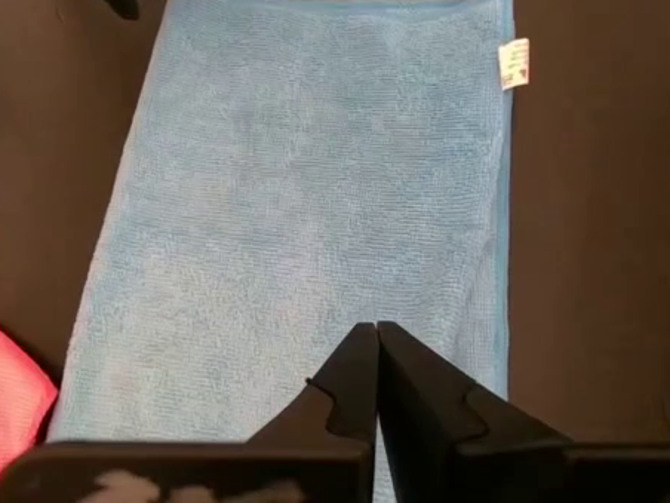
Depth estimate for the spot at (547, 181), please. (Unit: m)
Roughly 0.233 m.
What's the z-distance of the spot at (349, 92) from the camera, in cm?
Depth: 25.8 cm.
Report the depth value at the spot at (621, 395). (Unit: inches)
About 7.8 in.
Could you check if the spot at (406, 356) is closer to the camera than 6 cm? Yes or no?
No
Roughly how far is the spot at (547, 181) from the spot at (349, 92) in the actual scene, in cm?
I get 11.0 cm.
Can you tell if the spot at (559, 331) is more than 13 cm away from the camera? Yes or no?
Yes
